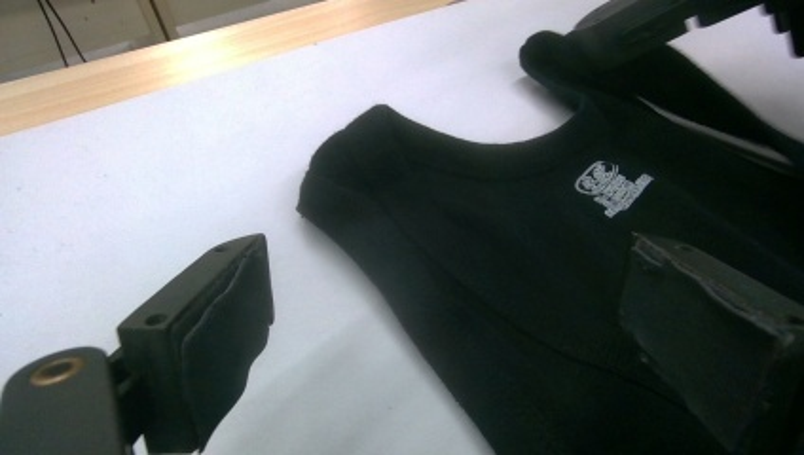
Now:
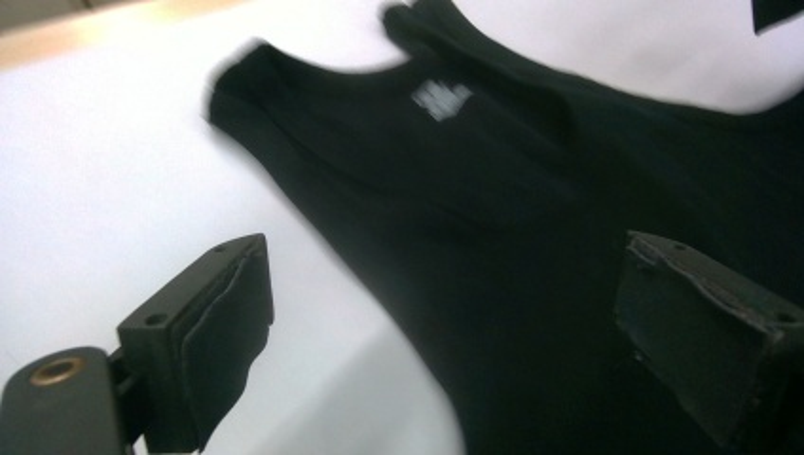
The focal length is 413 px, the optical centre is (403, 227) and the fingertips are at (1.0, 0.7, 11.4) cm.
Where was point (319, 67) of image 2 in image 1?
[449, 136]
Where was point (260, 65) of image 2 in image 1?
[376, 136]
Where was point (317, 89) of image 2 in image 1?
[447, 169]
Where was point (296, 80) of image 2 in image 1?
[422, 157]
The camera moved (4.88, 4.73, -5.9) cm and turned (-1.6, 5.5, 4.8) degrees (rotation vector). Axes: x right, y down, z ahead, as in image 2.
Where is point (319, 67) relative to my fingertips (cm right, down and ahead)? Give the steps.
Match in image 1: (449, 136)
Lens distortion: small
Without the rotation = (449, 136) rotated by (1.6, -5.5, -4.8) degrees = (401, 122)
Parallax in x = 401 - 319 = 82 px
Pixels from centre = 401 - 403 = -2 px
Depth = (focal length * move right - pixels from centre * move ahead) / parallax = (413 * 4.88 - (-2) * (-5.9)) / 82 = (2015.44 - 11.8) / 82 = 2003.64 / 82 = 24.4 cm
Right of the camera = (x - centre x) * depth / focal length = (319 - 403) * 24.4 / 413 = -5.0 cm
Down from the camera = (y - centre y) * depth / focal length = (67 - 227) * 24.4 / 413 = -9.5 cm
From the fingertips = (right, down, depth) - fingertips = (-5.0, -9.5, 24.4) - (1.0, 0.7, 11.4) = (-6.0, -10.2, 13.0) cm
Between the fingers? no
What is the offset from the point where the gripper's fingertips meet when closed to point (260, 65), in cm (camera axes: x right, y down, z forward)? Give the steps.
Match in image 1: (376, 136)
Lens distortion: small
Without the rotation = (376, 136) rotated by (1.6, -5.5, -4.8) degrees = (327, 127)
Parallax in x = 327 - 260 = 67 px
Pixels from centre = 327 - 403 = -76 px
Depth = (focal length * move right - pixels from centre * move ahead) / parallax = (413 * 4.88 - (-76) * (-5.9)) / 67 = (2015.44 - 448.4) / 67 = 1567.04 / 67 = 23.4 cm
Right of the camera = (x - centre x) * depth / focal length = (260 - 403) * 23.4 / 413 = -8.1 cm
Down from the camera = (y - centre y) * depth / focal length = (65 - 227) * 23.4 / 413 = -9.2 cm
From the fingertips = (right, down, depth) - fingertips = (-8.1, -9.2, 23.4) - (1.0, 0.7, 11.4) = (-9.1, -9.9, 12.0) cm
Between the fingers? no
